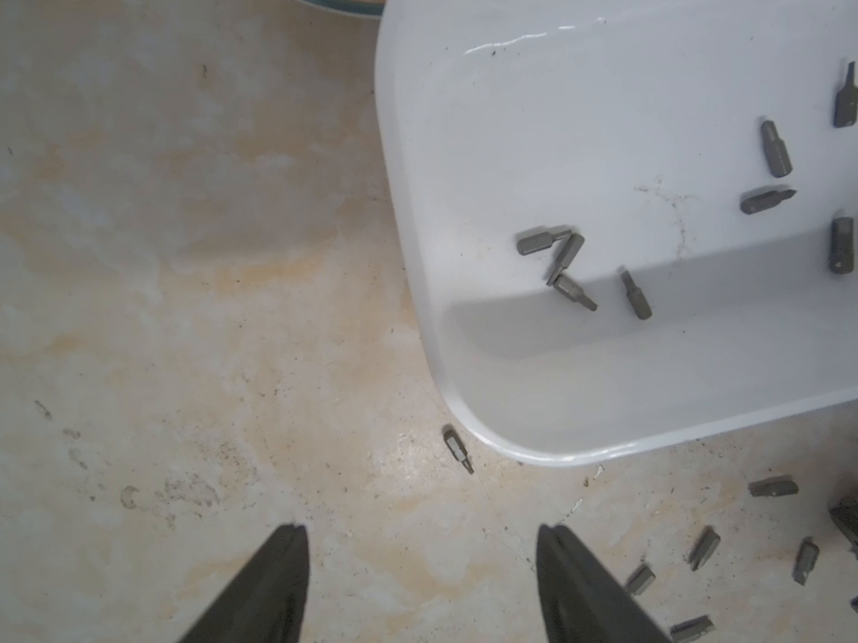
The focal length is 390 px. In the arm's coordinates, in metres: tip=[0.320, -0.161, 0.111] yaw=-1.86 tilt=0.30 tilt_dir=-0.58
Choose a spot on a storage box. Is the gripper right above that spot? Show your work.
Storage box: at (625, 423)
Where the gripper would land: (389, 379)
Gap right in the picture ≈ 0.084 m
Gap up in the picture ≈ 0.001 m
Picture right, in the arm's axes = (cos(yaw), sin(yaw)) = (cos(-1.86), sin(-1.86)) = (-0.285, -0.958)
Picture up, in the arm's axes = (-sin(yaw), cos(yaw)) = (0.958, -0.285)
Move = gap right × picture right + gap up × picture up = 0.084 × (-0.285, -0.958) + 0.001 × (0.958, -0.285) = (-0.023, -0.081) m
Target = tip + move = (0.320, -0.161) + (-0.023, -0.081) = (0.297, -0.242) m
Length of the move = √((-0.023)² + (-0.081)²) = 0.084 m
Lined up (within 0.02 m)? 0.084 ≥ 0.02, so no
